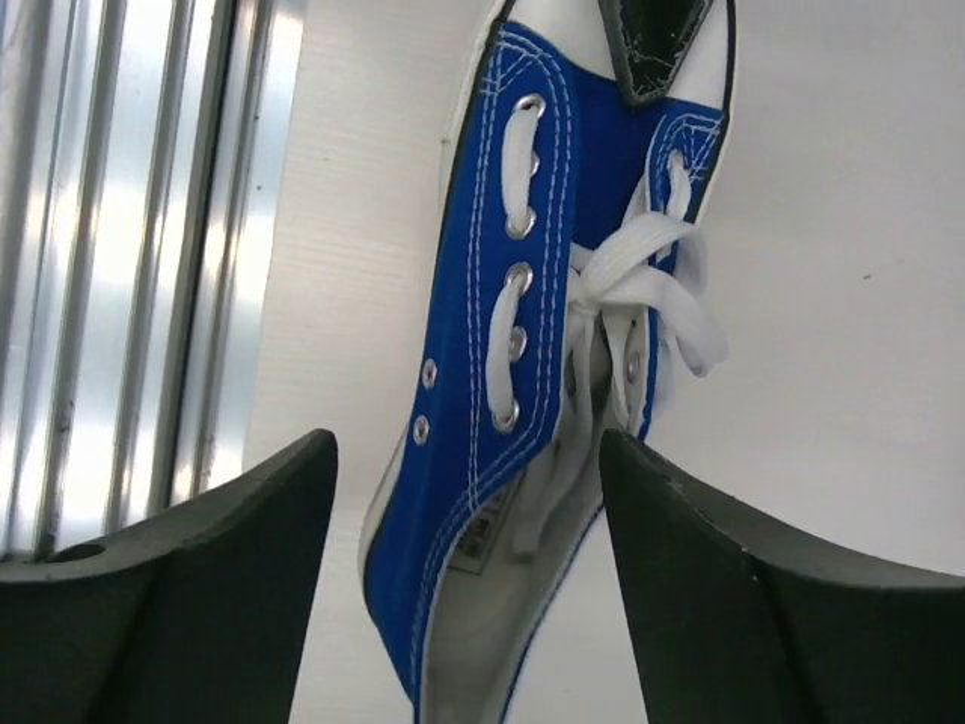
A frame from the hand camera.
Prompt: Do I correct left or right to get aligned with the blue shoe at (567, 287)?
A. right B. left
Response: A.

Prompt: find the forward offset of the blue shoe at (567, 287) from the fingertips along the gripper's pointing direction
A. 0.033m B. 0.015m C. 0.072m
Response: A.

